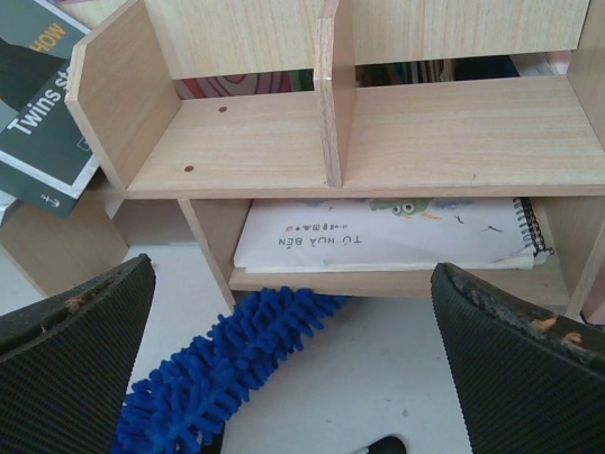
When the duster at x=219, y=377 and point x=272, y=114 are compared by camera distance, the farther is point x=272, y=114.
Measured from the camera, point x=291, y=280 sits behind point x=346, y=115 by 91mm.
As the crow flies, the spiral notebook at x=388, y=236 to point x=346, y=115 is 140mm.
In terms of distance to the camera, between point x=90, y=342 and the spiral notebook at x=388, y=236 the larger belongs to the spiral notebook at x=388, y=236.
